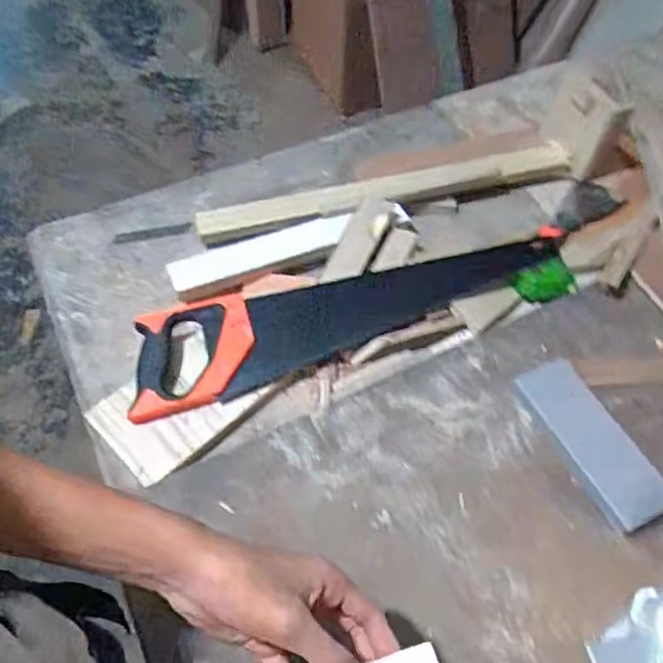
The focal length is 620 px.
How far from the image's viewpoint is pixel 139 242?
2.707 feet

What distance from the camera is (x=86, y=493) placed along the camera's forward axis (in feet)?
1.263

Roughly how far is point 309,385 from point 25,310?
4.496 ft

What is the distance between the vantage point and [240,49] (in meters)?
2.476

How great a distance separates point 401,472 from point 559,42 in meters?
2.261

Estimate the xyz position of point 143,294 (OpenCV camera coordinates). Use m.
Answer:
(-0.236, -0.046, 0.773)

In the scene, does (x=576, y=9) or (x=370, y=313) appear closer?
(x=370, y=313)

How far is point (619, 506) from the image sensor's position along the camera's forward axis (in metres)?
0.569

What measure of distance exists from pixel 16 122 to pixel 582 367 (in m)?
2.387

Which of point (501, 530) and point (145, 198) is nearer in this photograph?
point (501, 530)

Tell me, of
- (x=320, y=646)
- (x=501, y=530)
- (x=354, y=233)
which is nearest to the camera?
(x=320, y=646)

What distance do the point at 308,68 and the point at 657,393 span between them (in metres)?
2.164

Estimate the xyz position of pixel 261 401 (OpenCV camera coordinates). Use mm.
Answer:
(-76, 76, 678)

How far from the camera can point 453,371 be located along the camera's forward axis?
2.130 feet

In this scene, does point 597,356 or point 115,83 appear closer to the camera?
point 597,356

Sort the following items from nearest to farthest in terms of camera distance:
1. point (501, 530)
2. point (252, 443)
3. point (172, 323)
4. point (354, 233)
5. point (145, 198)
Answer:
1. point (501, 530)
2. point (252, 443)
3. point (172, 323)
4. point (354, 233)
5. point (145, 198)

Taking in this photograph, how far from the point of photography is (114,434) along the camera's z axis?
0.646 m

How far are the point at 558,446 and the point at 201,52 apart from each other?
2.528m

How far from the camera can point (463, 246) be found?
0.805 meters

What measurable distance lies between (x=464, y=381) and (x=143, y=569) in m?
0.379

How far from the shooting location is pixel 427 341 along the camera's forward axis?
0.713 meters

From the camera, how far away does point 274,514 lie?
0.571 m

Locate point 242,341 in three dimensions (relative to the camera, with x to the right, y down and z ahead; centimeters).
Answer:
(-10.0, 1.1, 68.8)
